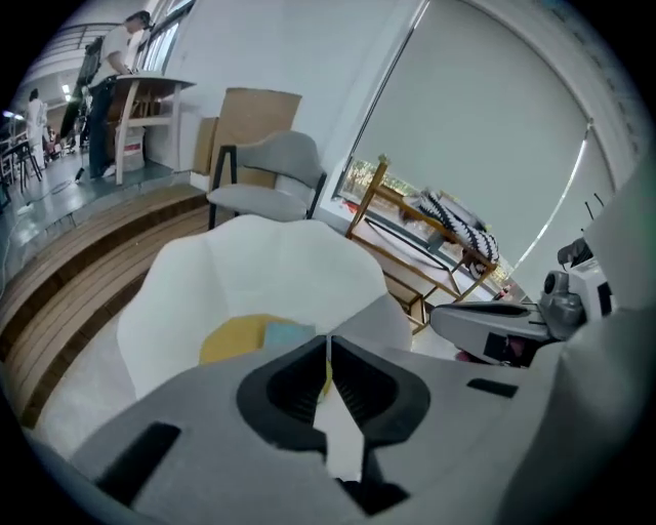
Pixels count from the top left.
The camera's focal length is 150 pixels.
Q1. how far away is pixel (418, 281) from the camera in this shot
Roughly is fine.
A1. 1.02 metres

Q2. Pixel (409, 272) or pixel (295, 152), farther from camera?
A2. pixel (409, 272)

Q3. nearer the camera? pixel (282, 318) or pixel (370, 171)
A3. pixel (282, 318)

Q4. What's the straight distance from pixel (295, 152) over to pixel (418, 281)? Roughly is fine.
A4. 1.16 metres

Q5. Camera-to-pixel (213, 255) range? Roughly is fine.
A5. 0.41 metres

